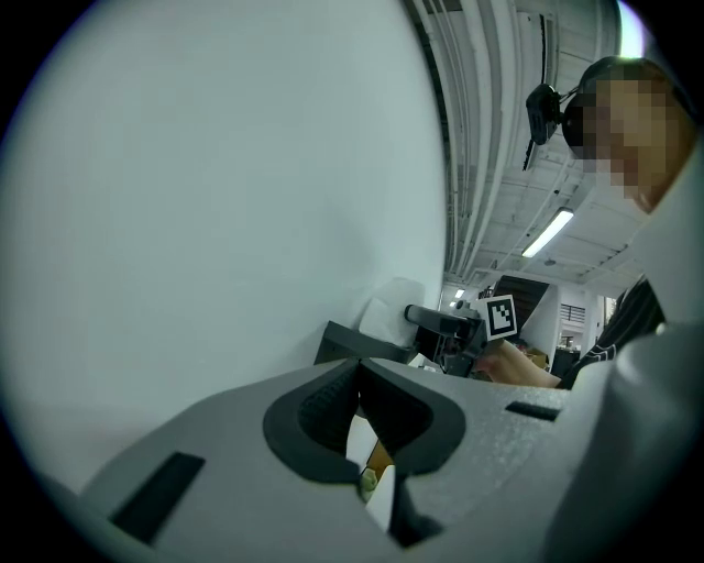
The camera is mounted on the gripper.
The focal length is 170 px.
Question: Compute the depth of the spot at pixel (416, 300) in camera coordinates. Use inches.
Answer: About 10.2 inches.

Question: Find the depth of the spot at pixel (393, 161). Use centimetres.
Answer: About 26.7 centimetres.

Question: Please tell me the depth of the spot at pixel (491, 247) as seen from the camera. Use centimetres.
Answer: About 257.5 centimetres.

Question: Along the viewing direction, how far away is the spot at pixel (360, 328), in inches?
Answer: About 9.4 inches.

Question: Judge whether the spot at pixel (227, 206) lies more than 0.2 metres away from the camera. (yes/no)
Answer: No.

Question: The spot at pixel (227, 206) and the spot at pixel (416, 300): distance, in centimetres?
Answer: About 26.3 centimetres.

